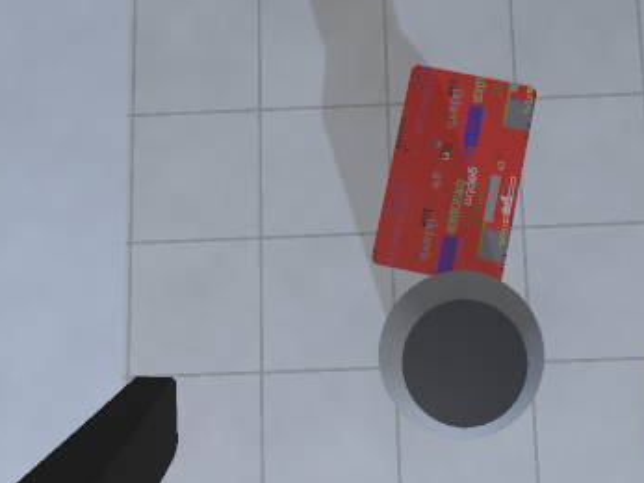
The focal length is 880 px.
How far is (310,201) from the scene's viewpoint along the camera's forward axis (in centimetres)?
36.9

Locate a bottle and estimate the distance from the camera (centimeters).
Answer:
(461, 355), 21.0 centimeters

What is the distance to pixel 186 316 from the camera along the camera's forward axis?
1.221 ft

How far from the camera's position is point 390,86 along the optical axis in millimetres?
368

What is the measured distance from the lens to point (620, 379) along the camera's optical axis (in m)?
0.35

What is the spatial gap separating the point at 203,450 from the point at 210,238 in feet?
0.28

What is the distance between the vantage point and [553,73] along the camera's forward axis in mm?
359

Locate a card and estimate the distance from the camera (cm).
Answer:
[455,173], 36.0 cm

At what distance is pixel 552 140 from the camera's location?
357 millimetres

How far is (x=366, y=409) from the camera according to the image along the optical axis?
1.177 feet

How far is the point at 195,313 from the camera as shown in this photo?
37.2 cm

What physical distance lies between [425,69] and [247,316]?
126 millimetres

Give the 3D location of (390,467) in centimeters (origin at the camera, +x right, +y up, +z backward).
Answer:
(2.8, -8.9, -35.6)

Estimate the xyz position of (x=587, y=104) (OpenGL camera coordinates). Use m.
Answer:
(0.111, 0.057, -0.356)
